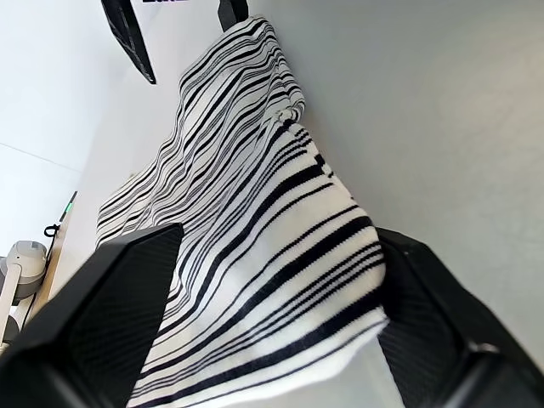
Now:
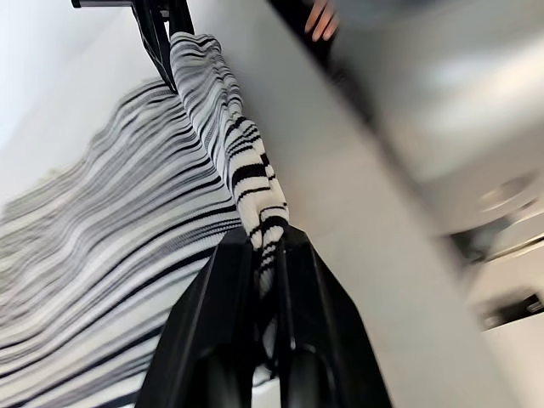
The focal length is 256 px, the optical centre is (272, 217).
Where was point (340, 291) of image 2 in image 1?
on the gripper
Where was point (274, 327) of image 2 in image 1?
on the gripper
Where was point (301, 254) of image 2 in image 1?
on the gripper
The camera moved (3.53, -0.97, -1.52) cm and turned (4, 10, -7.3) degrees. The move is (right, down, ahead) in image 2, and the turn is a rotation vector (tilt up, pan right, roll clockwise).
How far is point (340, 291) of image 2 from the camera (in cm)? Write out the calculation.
Match in image 1: it moves with the camera, so can't triangulate
Depth by eye ≈ 6.1 cm
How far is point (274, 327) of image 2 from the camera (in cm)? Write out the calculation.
Match in image 1: it moves with the camera, so can't triangulate
Depth by eye ≈ 6.3 cm
